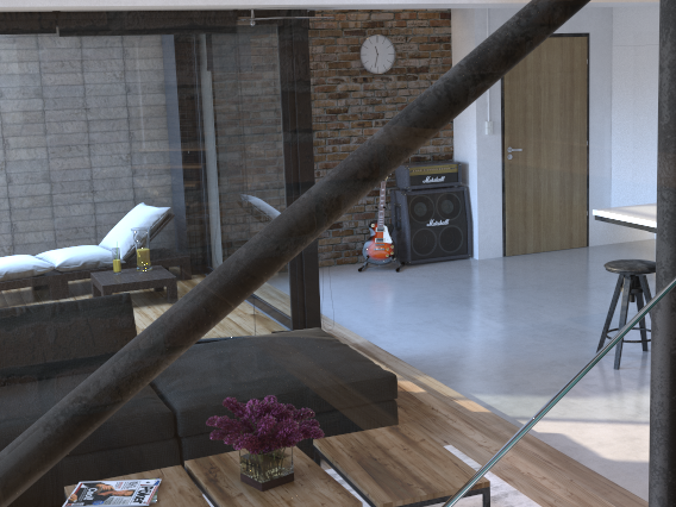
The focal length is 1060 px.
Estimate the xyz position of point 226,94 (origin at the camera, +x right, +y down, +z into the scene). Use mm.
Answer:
(-47, -67, 452)

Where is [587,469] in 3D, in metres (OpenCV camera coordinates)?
(1.12, 0.97, 4.69)

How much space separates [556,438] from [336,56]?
202 inches

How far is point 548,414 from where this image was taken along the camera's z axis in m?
5.73

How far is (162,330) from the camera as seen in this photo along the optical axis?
46 centimetres

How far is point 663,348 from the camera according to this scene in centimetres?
61

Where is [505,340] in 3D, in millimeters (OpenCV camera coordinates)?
(84, 44, 524)

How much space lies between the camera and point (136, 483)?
1.52 feet

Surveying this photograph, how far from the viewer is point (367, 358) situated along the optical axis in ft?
1.63

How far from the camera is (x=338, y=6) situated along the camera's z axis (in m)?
0.46

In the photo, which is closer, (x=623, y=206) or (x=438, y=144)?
(x=438, y=144)

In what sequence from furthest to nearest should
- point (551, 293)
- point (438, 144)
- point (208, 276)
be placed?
point (551, 293)
point (438, 144)
point (208, 276)

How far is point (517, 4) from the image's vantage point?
497 millimetres

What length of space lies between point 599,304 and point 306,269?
16cm

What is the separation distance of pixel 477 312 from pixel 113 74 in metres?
0.21

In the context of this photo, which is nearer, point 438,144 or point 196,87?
point 196,87

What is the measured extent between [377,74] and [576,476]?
14.5 ft

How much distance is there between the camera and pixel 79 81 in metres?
0.43

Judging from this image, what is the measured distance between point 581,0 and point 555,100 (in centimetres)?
5

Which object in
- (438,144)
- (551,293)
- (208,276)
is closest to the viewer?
(208,276)

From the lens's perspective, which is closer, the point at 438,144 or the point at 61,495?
the point at 61,495

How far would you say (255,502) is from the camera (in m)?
0.49

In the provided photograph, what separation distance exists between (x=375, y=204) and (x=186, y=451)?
0.46ft
